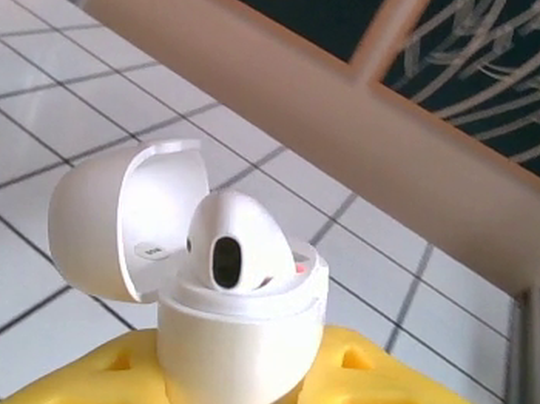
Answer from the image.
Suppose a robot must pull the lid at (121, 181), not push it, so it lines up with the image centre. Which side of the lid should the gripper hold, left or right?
right
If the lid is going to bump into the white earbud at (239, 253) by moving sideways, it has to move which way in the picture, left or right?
right
